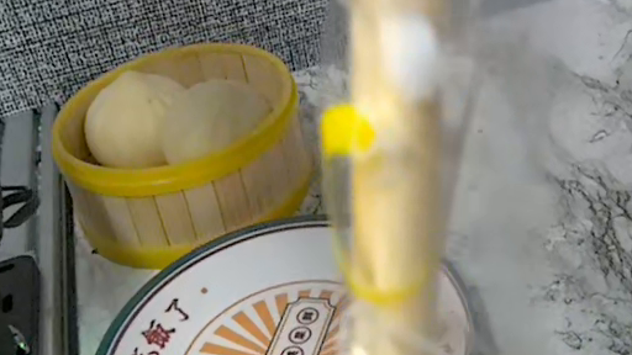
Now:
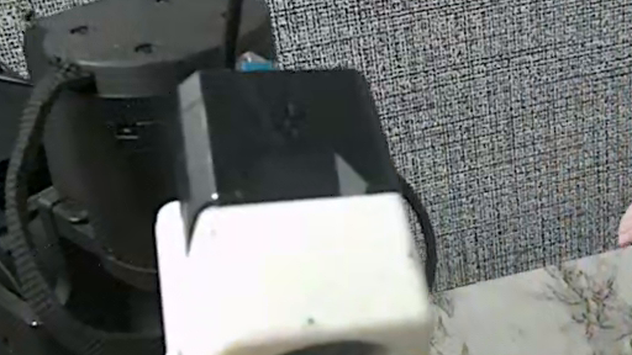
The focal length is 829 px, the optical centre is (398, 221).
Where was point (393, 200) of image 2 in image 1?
moved
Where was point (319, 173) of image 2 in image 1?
moved
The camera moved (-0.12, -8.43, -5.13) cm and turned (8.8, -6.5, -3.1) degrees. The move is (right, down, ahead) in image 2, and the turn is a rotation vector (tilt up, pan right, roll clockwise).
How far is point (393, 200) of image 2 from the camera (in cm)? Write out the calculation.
Same point in image 1: it moved, so can't triangulate
Estimated depth ≈ 12.2 cm
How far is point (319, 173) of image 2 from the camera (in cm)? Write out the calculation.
Same point in image 1: it moved, so can't triangulate
Estimated depth ≈ 12.3 cm
